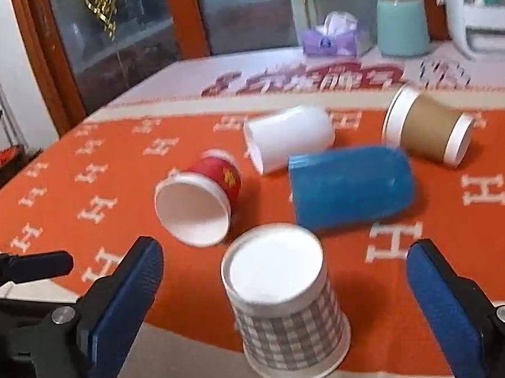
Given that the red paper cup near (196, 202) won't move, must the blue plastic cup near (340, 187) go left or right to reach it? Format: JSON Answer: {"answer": "left"}
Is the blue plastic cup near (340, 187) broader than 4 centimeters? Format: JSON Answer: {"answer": true}
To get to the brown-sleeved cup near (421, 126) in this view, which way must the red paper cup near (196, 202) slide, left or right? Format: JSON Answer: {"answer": "right"}
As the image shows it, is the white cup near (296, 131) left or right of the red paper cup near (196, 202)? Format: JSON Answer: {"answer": "right"}
